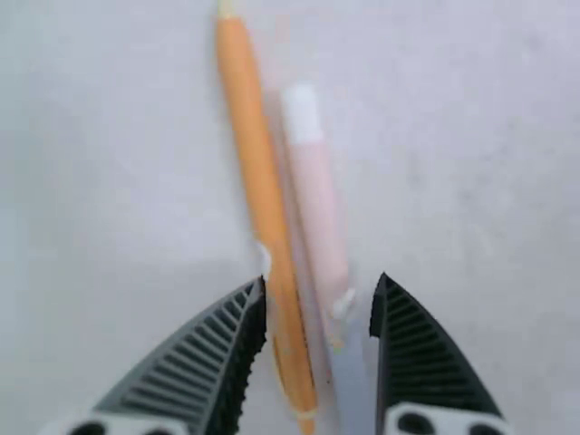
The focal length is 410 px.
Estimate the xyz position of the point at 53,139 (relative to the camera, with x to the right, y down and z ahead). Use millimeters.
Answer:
(-84, -28, 145)

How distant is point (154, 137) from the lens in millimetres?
140

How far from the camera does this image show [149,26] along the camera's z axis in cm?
13.0

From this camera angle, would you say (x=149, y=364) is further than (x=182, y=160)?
No

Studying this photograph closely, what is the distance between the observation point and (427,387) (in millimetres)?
88

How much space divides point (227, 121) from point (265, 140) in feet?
0.054

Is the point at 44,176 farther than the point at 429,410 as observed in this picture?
Yes

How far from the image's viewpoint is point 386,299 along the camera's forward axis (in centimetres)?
11.5

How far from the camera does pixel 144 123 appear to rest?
0.456ft

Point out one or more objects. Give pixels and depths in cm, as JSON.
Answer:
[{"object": "pale pink stick", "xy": [315, 199], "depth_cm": 12.9}, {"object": "orange pencil", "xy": [261, 199], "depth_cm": 13.0}]

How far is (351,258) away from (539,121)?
7.1 cm

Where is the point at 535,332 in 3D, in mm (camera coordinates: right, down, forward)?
(83, 39, 140)

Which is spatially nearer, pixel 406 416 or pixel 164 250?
pixel 406 416

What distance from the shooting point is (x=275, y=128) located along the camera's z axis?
132mm

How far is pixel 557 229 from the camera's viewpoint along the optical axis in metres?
0.129

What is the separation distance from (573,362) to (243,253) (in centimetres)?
12.1

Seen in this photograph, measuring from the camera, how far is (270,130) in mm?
132

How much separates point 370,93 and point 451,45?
0.086 ft
